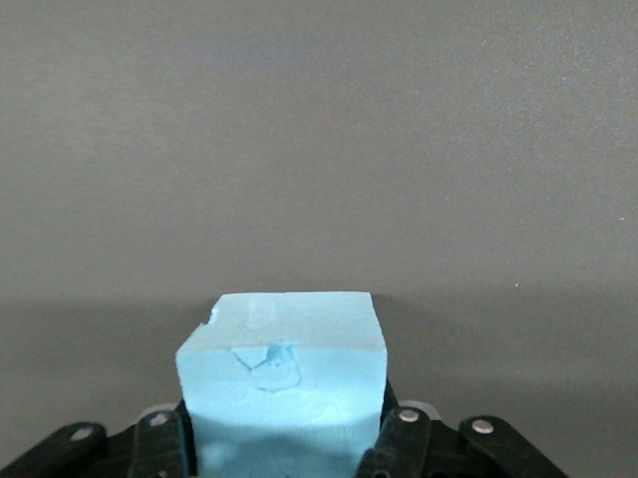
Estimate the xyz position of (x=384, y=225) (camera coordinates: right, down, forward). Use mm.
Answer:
(30, -6, 183)

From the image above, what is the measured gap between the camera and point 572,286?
179 mm

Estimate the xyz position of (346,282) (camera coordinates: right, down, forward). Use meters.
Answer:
(0.013, 0.020, 0.185)

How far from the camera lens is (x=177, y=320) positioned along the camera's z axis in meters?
0.191

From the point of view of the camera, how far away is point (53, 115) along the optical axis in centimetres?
18.7

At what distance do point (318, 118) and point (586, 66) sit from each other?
0.384 ft

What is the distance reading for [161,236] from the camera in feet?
0.620

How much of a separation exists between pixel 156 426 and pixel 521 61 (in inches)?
7.70

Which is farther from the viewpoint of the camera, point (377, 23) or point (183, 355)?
point (377, 23)

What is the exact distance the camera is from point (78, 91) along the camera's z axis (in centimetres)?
18.6

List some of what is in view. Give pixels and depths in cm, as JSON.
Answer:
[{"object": "blue block", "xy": [282, 393], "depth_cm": 11.7}]

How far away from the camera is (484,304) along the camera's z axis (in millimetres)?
182

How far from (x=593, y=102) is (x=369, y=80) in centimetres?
9.7

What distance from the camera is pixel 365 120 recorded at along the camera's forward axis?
0.179 meters

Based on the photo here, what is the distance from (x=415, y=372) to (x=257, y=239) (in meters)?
0.097

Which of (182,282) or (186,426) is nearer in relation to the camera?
(186,426)

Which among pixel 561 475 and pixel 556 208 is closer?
pixel 561 475

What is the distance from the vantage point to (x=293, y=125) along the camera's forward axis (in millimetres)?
181
